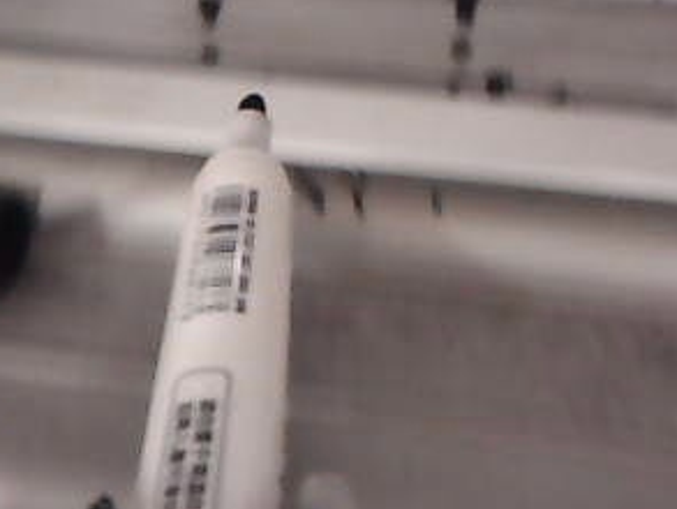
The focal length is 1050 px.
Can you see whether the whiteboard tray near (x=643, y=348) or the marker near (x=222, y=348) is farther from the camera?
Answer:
the whiteboard tray
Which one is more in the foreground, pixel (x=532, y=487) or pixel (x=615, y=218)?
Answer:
pixel (x=532, y=487)
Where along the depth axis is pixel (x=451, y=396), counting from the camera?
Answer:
5.7 inches
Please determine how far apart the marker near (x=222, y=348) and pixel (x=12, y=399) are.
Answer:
1.8 inches
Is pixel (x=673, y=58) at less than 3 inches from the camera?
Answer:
no
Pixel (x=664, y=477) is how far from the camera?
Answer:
5.4 inches
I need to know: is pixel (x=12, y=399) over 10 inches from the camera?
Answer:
no
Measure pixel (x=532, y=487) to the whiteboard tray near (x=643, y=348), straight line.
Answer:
1.1 inches
